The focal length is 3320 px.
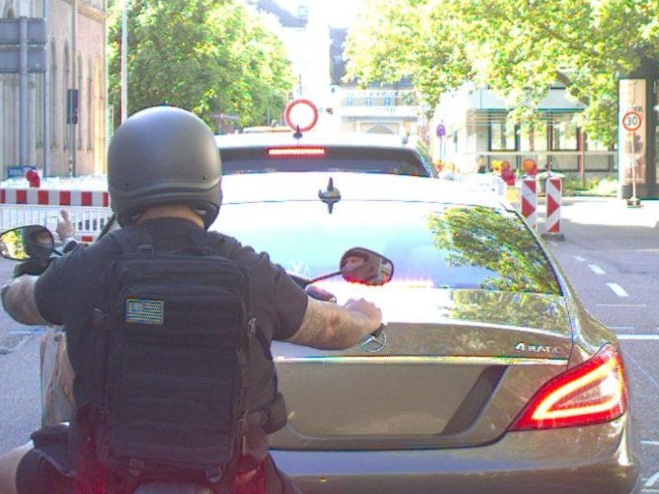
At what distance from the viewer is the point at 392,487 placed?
31.4 feet

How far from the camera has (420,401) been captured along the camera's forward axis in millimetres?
9707

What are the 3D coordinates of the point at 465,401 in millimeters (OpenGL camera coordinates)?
(399, -449, -9706)

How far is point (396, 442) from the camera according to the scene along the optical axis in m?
9.73

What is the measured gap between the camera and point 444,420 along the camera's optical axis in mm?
9758

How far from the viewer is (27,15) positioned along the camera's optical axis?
213 feet

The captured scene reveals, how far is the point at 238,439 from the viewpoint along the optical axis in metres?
7.09

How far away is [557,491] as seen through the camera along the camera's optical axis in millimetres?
9624

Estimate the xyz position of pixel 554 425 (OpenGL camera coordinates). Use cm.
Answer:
(66, -52, -975)

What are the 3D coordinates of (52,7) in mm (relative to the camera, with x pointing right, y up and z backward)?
(-6473, 5574, -77723)

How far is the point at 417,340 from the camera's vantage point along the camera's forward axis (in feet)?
31.8

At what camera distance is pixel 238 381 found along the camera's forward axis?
713 centimetres
